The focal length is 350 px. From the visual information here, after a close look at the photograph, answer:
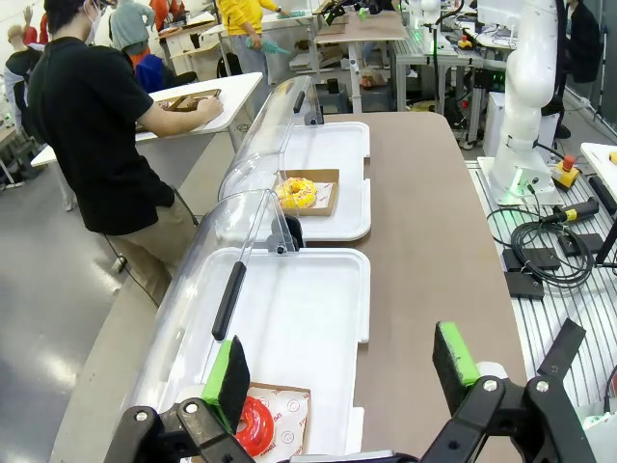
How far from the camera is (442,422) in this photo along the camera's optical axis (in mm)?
401

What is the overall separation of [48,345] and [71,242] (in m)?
0.915

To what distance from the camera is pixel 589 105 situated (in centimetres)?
260.2

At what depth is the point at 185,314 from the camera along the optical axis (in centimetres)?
38.9

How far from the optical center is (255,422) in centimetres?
40.0

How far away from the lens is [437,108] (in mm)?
2061

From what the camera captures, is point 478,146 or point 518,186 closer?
point 518,186

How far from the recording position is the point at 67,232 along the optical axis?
235.1cm

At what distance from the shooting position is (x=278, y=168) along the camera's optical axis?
0.554 metres

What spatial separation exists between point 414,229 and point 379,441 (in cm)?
39.9

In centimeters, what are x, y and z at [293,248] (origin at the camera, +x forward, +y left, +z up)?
(61.2, 2.5, -2.2)

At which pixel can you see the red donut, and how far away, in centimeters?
(256, 424), 39.9 centimeters

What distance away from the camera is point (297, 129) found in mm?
959

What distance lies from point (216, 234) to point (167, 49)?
3.459m

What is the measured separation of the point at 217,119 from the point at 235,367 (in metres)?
1.209

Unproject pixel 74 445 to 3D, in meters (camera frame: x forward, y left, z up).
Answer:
(1.186, 1.120, -1.004)

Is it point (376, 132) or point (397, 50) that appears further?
point (397, 50)

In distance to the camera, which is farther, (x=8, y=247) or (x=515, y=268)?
(x=8, y=247)
